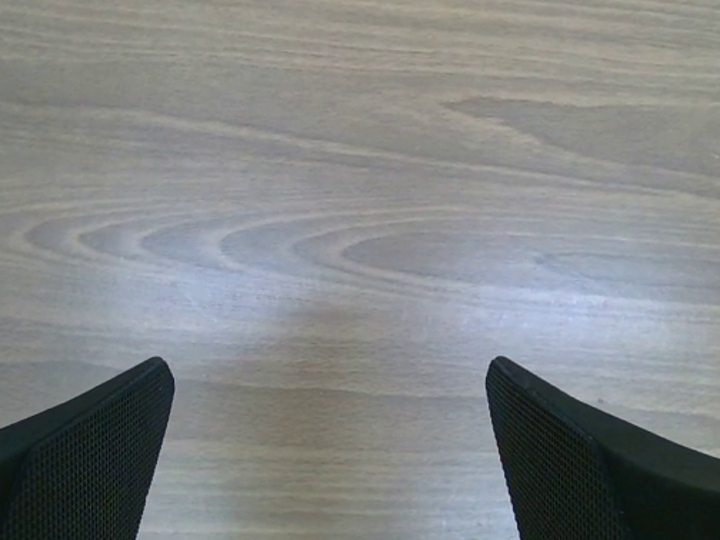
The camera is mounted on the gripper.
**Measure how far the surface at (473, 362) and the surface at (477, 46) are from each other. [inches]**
about 6.1 inches

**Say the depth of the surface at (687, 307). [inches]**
about 11.2 inches

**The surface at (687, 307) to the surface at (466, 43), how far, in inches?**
about 6.8 inches

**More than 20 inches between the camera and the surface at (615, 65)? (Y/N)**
N

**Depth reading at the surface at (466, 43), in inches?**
about 11.1 inches

